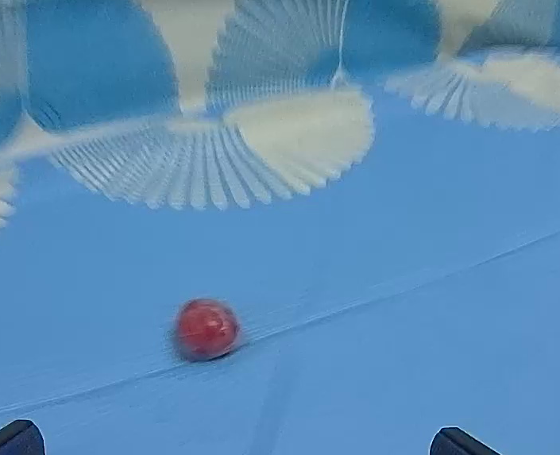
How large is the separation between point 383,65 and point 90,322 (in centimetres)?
43.0

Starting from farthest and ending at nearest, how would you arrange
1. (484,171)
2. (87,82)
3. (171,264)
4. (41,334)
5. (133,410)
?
(87,82)
(484,171)
(171,264)
(41,334)
(133,410)

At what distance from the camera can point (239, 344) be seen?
30.3cm

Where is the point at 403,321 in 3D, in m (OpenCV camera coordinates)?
(0.067, 0.050, 0.316)

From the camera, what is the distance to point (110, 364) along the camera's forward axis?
0.29 m

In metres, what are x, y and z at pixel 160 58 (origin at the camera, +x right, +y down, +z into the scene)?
(-0.104, -0.153, 0.511)

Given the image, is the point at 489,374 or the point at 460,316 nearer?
the point at 489,374

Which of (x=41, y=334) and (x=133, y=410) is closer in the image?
(x=133, y=410)

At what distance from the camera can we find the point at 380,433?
25.6 cm

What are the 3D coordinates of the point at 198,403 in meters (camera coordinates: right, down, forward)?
(-0.038, 0.083, 0.270)

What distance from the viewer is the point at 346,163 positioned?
0.45 metres

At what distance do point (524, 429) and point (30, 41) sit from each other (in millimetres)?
458

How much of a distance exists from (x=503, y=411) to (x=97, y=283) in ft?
0.78

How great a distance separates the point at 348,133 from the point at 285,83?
11.4cm

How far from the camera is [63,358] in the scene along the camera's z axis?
293 mm

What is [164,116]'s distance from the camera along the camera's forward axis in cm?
52.4

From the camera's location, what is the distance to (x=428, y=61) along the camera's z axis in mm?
632

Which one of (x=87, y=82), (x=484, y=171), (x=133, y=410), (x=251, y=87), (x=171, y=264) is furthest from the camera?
(x=251, y=87)

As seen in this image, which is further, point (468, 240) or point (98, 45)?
point (98, 45)

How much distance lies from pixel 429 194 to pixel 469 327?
13.2 cm

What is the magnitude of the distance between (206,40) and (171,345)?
322 mm

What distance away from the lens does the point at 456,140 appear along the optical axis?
0.49 m

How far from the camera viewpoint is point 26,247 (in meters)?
0.37
